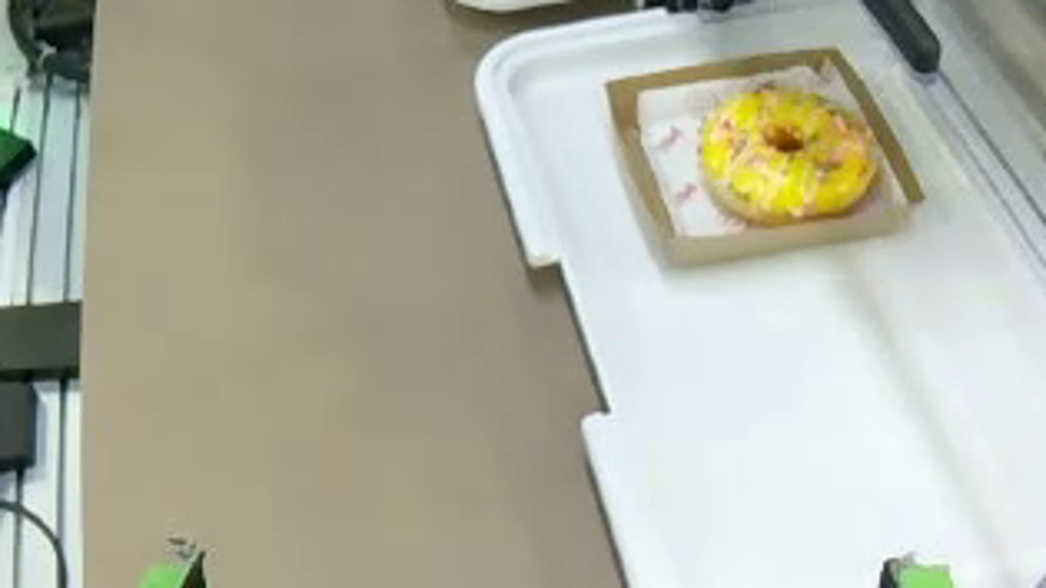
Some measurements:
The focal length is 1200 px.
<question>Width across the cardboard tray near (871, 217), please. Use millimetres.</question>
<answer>148 millimetres.</answer>
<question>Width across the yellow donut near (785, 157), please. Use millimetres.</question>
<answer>93 millimetres.</answer>
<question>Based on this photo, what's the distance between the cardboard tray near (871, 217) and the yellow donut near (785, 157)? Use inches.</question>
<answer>2.2 inches.</answer>
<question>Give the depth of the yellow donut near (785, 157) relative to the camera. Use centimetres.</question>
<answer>62.3 centimetres.</answer>
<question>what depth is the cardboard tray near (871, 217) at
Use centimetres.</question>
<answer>60.2 centimetres.</answer>
